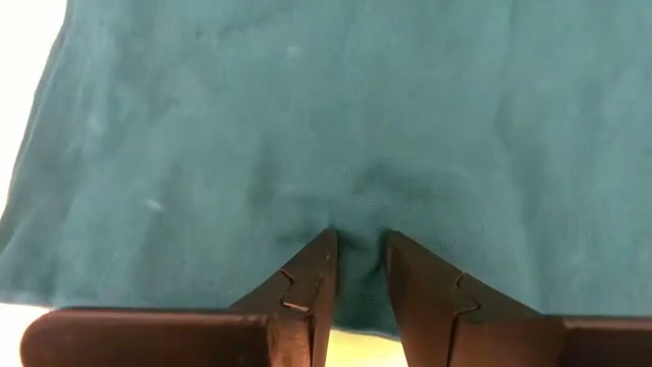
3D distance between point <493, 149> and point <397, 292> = 6.1cm
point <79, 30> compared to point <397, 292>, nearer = point <397, 292>
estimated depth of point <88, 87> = 11.6cm
